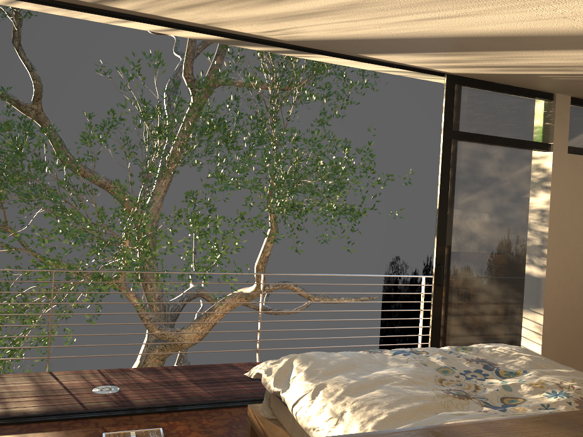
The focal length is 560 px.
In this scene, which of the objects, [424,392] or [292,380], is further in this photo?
[292,380]

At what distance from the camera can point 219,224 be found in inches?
301

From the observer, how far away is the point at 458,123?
169 inches

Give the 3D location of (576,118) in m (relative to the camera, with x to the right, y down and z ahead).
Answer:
(2.48, -0.87, 4.67)

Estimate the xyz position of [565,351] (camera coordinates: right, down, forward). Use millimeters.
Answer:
(2357, 1147, 4666)

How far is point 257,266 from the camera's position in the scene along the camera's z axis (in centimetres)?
1031

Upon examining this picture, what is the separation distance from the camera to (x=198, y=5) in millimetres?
2905

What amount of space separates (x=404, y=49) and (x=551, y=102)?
76.4 inches

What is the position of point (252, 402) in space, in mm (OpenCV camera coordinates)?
(-262, 1257, 3842)

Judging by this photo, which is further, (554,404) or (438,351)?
(438,351)

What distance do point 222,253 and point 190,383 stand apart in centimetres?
402

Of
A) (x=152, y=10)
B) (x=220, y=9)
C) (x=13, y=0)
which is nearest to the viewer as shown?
(x=220, y=9)

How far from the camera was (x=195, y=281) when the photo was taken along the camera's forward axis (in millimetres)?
14354

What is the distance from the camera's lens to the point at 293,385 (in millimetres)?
2638

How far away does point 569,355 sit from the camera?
4682mm

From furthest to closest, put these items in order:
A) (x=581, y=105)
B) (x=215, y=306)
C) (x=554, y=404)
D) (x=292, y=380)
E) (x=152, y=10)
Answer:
(x=215, y=306) → (x=581, y=105) → (x=152, y=10) → (x=292, y=380) → (x=554, y=404)

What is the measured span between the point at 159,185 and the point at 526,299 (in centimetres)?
949

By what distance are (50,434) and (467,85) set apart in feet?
12.2

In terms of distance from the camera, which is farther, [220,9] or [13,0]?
[13,0]

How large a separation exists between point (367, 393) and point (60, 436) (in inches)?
74.7

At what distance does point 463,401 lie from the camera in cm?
228

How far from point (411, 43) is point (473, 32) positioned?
1.84 feet

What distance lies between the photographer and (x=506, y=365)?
2.97 metres
